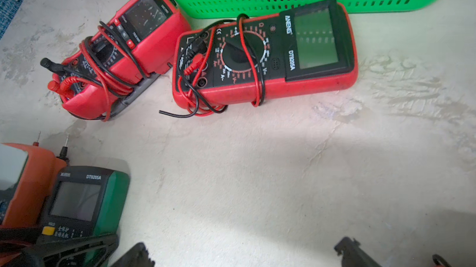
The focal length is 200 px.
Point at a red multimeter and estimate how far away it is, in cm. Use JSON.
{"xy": [286, 54], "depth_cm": 19.5}
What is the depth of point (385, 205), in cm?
16.9
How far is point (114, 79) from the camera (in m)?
0.236
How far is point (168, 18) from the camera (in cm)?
22.7
